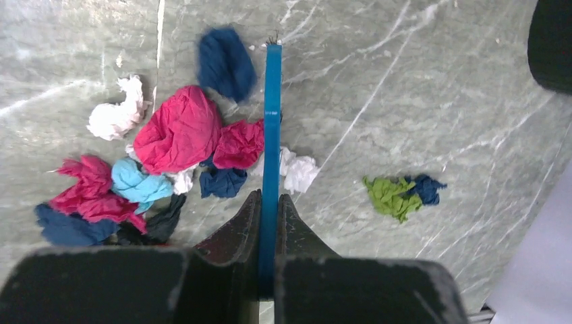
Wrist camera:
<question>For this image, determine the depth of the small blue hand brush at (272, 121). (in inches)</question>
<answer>Around 6.1 inches.</answer>
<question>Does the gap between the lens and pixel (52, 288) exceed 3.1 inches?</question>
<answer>No.</answer>
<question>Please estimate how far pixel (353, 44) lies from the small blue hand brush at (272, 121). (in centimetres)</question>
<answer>Around 15.5 centimetres.</answer>
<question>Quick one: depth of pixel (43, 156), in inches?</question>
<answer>Around 8.6 inches.</answer>
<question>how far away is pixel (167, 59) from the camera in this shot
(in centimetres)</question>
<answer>Around 22.0 centimetres.</answer>
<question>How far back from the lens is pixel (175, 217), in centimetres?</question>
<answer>Around 26.5 centimetres.</answer>
